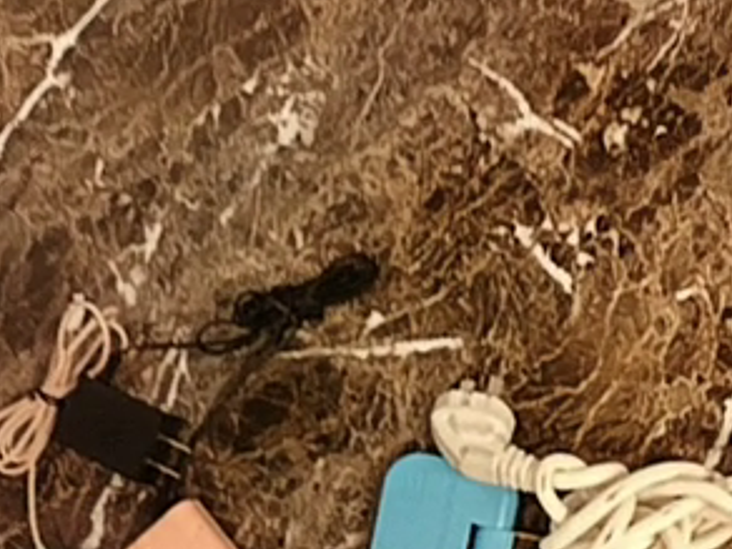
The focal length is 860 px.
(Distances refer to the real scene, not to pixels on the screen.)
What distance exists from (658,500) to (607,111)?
0.19 metres

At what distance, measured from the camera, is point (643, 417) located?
356mm

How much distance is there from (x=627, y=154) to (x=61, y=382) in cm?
29.3

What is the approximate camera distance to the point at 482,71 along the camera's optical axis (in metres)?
0.42

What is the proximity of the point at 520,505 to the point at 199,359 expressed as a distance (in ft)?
0.54

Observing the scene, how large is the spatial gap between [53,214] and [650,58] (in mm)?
321

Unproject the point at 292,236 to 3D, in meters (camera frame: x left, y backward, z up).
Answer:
(0.035, -0.413, 0.018)

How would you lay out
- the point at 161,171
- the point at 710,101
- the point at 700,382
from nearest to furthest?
the point at 700,382, the point at 710,101, the point at 161,171

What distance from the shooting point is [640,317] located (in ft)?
1.21

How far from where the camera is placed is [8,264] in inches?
17.40

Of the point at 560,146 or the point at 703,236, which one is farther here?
the point at 560,146

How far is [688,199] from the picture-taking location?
0.38 meters

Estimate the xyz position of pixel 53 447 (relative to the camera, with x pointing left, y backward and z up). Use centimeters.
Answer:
(15.7, -40.6, -8.5)

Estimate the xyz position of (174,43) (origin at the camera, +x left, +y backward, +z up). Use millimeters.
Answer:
(106, -462, 129)

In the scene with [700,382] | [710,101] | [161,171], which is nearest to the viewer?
[700,382]

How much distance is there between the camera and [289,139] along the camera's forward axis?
0.43m

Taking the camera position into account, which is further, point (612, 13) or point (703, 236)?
point (612, 13)

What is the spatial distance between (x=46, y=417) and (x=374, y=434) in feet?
0.53

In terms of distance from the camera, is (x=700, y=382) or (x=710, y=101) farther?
(x=710, y=101)

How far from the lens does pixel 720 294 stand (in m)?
0.36

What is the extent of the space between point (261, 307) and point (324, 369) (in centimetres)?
4.1

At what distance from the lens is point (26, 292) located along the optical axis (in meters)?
0.43

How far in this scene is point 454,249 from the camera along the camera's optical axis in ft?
1.30
